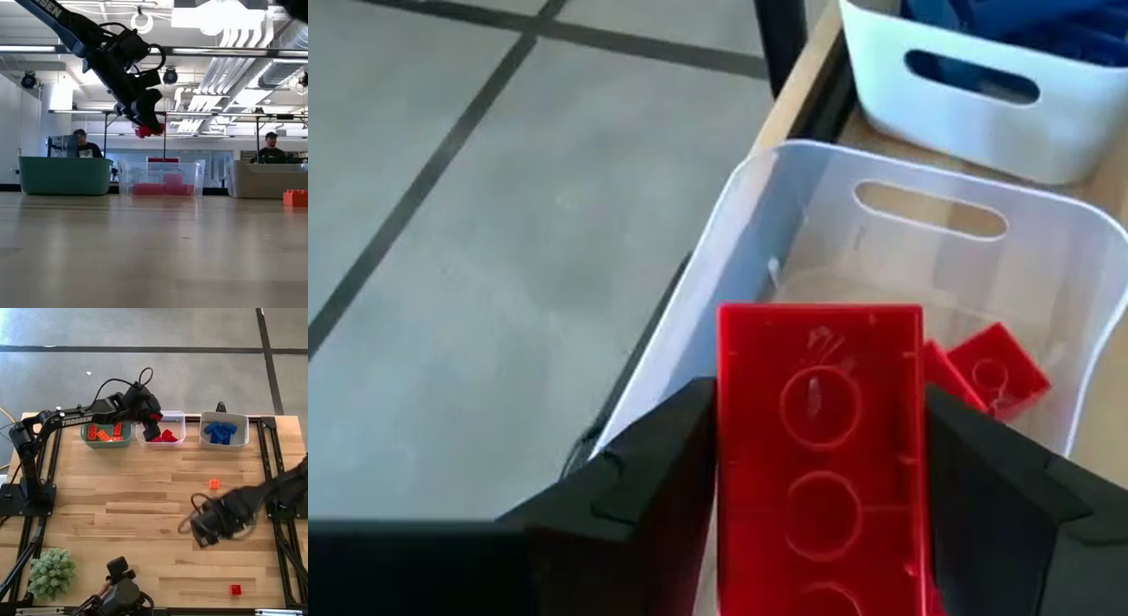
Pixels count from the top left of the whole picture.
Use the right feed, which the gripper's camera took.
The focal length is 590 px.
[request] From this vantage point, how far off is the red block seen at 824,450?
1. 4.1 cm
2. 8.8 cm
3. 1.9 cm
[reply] 2
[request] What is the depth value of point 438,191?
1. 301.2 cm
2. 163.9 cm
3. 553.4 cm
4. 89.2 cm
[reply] 2
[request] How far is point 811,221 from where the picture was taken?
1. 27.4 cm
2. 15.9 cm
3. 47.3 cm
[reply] 1
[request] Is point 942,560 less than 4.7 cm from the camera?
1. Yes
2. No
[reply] 2
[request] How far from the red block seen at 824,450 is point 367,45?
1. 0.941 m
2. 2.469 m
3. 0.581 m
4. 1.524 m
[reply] 2
